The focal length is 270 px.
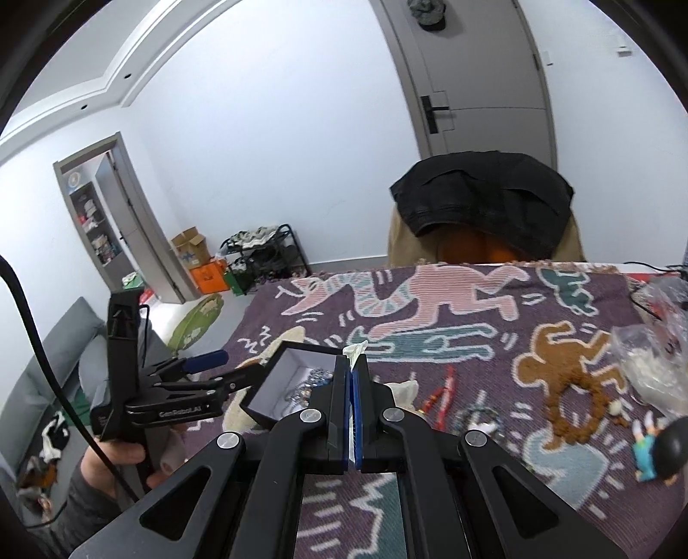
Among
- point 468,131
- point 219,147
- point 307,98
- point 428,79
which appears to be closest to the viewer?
point 428,79

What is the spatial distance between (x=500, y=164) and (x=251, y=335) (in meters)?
0.706

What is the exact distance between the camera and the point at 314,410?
0.081 m

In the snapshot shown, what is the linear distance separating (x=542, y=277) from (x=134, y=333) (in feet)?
1.739

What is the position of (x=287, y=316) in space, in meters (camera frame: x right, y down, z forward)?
(-0.119, 0.040, 0.510)

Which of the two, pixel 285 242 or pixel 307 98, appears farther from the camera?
pixel 285 242

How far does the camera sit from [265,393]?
0.326m

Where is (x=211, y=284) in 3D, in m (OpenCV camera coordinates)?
(-1.403, -0.117, 2.463)

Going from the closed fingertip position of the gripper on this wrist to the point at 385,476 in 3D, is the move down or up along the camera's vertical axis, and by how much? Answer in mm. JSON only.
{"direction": "down", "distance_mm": 152}

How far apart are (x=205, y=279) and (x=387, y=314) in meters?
2.526

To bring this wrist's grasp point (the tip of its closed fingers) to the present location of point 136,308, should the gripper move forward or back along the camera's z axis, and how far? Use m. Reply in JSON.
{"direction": "forward", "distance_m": 0.020}

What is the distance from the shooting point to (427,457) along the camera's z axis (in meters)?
0.059

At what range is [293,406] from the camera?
0.333 metres

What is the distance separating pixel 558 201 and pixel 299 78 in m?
1.570

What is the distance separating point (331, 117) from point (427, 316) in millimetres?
1494

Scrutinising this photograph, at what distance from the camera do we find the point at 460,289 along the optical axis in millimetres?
419

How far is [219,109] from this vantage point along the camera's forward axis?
55.80 inches

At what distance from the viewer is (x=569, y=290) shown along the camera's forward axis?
32.6cm

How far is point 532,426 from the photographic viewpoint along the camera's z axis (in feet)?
0.692

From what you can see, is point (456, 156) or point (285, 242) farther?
point (285, 242)

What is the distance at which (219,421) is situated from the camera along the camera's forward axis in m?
0.339

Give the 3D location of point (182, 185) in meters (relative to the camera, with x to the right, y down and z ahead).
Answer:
(-1.518, -1.015, 1.928)

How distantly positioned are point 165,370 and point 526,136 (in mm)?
1810

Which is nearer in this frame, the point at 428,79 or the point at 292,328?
the point at 292,328

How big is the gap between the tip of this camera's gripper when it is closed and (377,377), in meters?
0.227

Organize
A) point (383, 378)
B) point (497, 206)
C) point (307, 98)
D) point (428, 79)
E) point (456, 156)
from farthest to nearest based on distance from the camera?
1. point (307, 98)
2. point (428, 79)
3. point (456, 156)
4. point (497, 206)
5. point (383, 378)

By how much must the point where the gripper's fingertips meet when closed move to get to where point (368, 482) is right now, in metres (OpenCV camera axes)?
(0.020, 0.159, 0.099)
